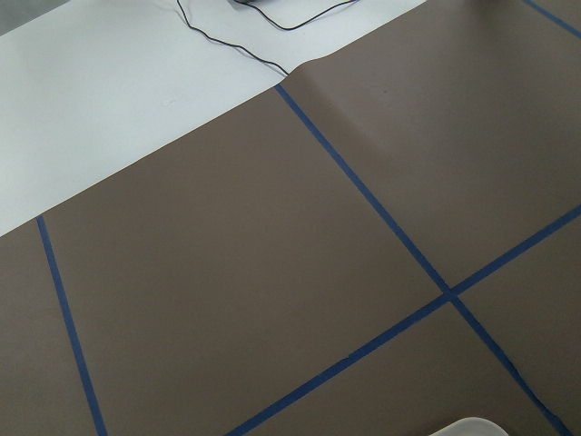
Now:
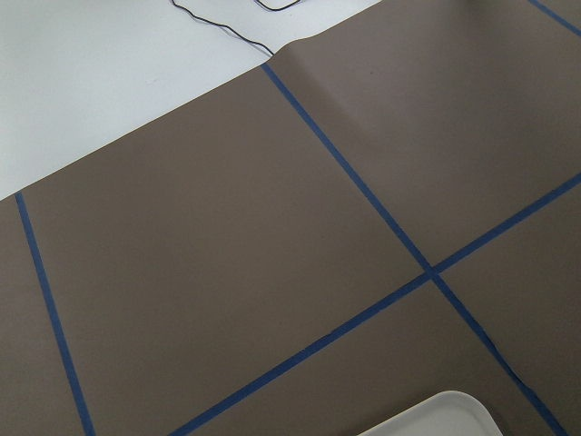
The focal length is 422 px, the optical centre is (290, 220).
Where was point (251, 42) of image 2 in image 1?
[265, 62]
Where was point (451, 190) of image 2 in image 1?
[469, 209]
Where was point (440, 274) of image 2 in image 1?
[459, 296]
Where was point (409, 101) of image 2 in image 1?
[424, 119]
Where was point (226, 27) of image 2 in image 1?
[240, 48]
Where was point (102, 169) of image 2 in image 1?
[120, 192]
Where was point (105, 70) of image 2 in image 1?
[124, 92]
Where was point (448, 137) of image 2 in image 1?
[465, 155]
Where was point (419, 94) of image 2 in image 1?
[434, 113]
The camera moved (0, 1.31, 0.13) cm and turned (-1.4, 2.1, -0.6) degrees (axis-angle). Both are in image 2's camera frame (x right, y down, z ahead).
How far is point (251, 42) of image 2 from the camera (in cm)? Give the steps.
Match in image 1: (265, 62)
Lens distortion: small
Corrected for the turn = (265, 62) rotated by (1.4, -2.1, 0.6) degrees = (251, 49)
Disparity in y = 49 − 42 = 7 px, too small to triangulate
Estimated depth ≈ 82.2 cm
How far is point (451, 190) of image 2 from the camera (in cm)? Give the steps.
Match in image 1: (469, 209)
Lens distortion: small
Corrected for the turn = (469, 209) rotated by (1.4, -2.1, 0.6) degrees = (451, 201)
Disparity in y = 201 − 190 = 11 px
Pixels from centre = 201 − 220 = -19 px
Depth = (focal length × move down − pixels from centre × move ahead) / disparity = (422 × 1.31 − (-19) × 0.13) / 11 = (552.82 − (-2.47)) / 11 = 555.29 / 11 = 50.5 cm
